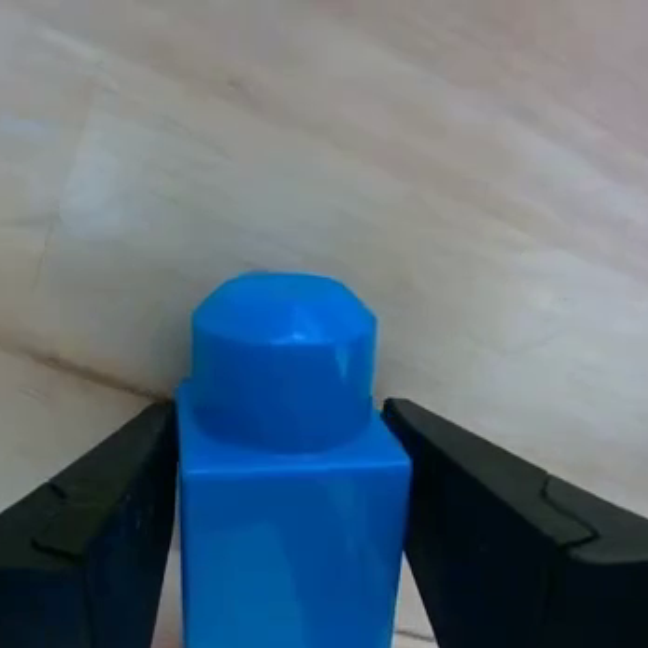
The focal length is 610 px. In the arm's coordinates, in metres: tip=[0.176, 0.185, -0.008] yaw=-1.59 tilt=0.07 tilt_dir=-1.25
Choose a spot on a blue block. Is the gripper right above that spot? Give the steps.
Blue block: pixel (295, 459)
Where the gripper would land: (295, 436)
Error right in the picture: about -0.004 m
Error up in the picture: about 0.011 m (as if seen from straight overhead; perspective puts the point's pixel below the landing spot)
Picture right, in the arm's axes = (cos(yaw), sin(yaw)) = (cos(-1.59), sin(-1.59)) = (-0.019, -1.000)
Picture up, in the arm's axes = (-sin(yaw), cos(yaw)) = (1.000, -0.019)
Move = error right * picture right + error up * picture up = -0.004 * (-0.019, -1.000) + 0.011 * (1.000, -0.019) = (0.011, 0.004) m
Goal = tip + move = (0.176, 0.185) + (0.011, 0.004) = (0.187, 0.189) m
Length of the move = sqrt(0.011^2 + 0.004^2) = 0.012 m
Lined up (within 0.02 m)? 0.012 < 0.02, so yes
